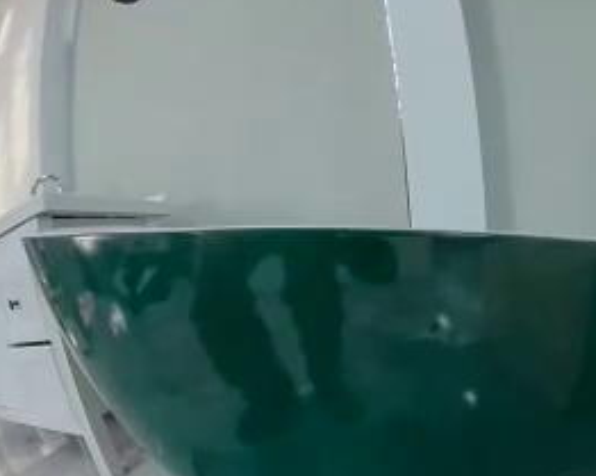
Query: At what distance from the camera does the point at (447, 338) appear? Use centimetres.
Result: roughly 30.7 cm
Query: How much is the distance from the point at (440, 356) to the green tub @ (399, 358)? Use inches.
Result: roughly 1.7 in
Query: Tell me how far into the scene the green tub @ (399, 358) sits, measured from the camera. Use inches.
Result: roughly 12.6 in
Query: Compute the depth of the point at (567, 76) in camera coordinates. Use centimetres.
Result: roughly 92.1 cm
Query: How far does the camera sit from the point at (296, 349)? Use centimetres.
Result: roughly 34.3 cm
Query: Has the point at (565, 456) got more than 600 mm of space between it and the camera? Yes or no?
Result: no
